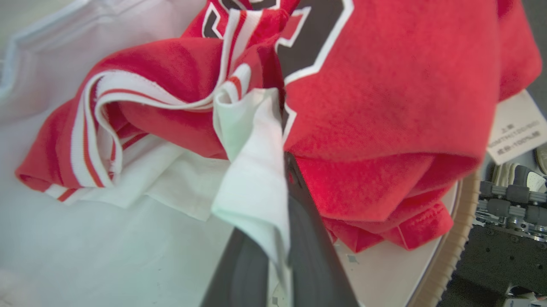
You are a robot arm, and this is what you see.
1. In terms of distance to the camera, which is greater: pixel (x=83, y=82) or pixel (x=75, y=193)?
Pixel (x=75, y=193)
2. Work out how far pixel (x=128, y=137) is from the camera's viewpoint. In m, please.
0.125 meters
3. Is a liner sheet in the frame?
Yes
